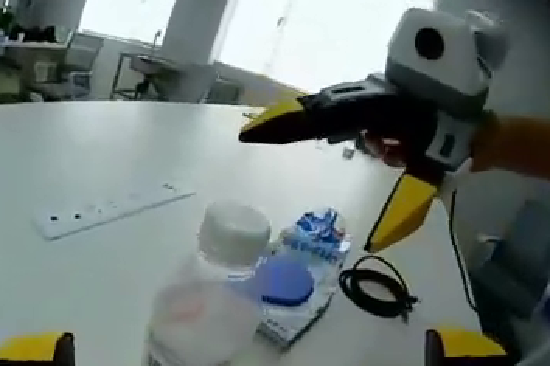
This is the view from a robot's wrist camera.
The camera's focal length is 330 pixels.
> Would light from a torch held at the white cap @ (x=235, y=233) have to travel right or left across the picture to reach the power strip @ (x=56, y=222)?
left
> Is it wrong to say that the white cap @ (x=235, y=233) sits left of the power strip @ (x=56, y=222) from the camera's point of view?
yes
> Picture a shutter sliding down over the image from the top. Which gets covered first: the bottle @ (x=207, y=310) or the white cap @ (x=235, y=233)?
the white cap
> If you need the longer item, which of the bottle @ (x=207, y=310) or the white cap @ (x=235, y=233) should you not choose?
the white cap
